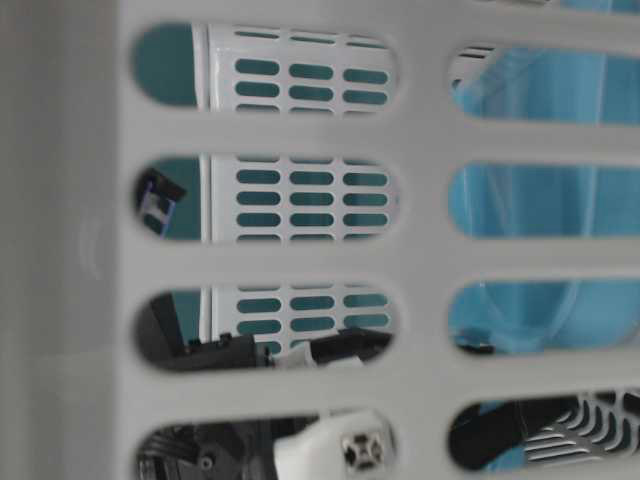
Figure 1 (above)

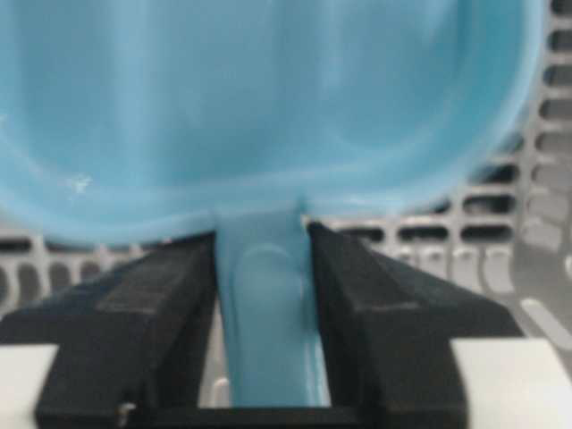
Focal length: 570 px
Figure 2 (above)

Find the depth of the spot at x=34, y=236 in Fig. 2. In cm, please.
22.2 centimeters.

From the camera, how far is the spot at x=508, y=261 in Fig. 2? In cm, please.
23.4 centimeters.

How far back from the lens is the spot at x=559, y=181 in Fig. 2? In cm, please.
21.7 centimeters.

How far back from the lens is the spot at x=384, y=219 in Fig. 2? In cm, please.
23.1 centimeters.

